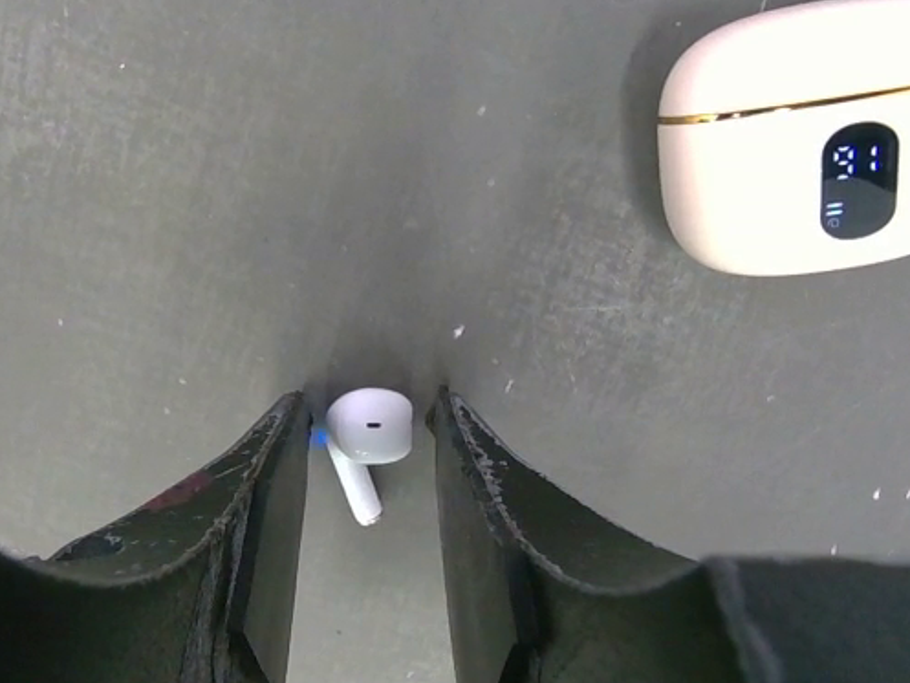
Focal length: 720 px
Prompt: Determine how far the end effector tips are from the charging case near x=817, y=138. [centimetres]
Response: About 9.3 centimetres from the charging case near x=817, y=138.

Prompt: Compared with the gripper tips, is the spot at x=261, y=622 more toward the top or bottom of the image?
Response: The spot at x=261, y=622 is closer to the bottom edge than the gripper tips.

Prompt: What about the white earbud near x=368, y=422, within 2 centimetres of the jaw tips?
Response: Yes.

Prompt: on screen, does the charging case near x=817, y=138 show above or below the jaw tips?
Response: The charging case near x=817, y=138 appears above the jaw tips in the image.

